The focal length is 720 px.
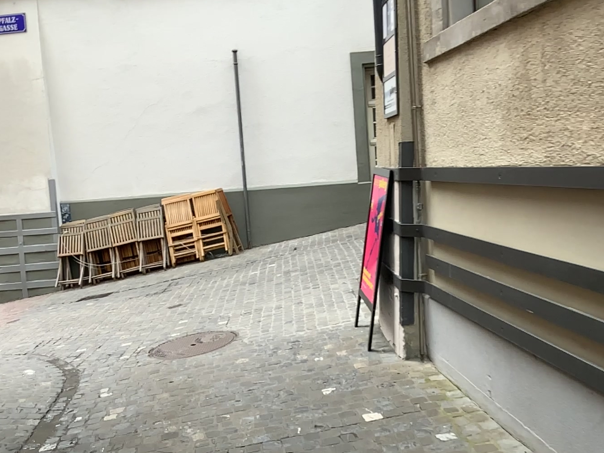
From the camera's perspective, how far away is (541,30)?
9.74 feet

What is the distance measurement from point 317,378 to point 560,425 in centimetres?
186

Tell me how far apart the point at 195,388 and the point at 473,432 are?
6.39ft

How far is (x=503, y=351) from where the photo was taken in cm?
348

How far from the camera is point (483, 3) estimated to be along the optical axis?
396cm

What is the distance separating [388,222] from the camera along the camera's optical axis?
15.9ft

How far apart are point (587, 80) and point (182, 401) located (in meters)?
3.00

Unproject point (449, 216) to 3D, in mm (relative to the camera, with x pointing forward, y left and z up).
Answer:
(4154, -846, 58)

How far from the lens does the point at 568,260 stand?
285 centimetres

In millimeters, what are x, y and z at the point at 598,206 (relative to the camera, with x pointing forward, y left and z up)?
(2642, -1075, 73)

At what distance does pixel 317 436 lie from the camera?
3653mm

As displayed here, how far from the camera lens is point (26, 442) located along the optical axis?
400 cm

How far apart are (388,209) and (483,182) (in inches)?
48.1

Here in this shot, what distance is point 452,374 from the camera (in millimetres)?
4171

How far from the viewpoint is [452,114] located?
4.06m

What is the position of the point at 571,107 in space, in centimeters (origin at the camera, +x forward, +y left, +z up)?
(277, -102, 45)
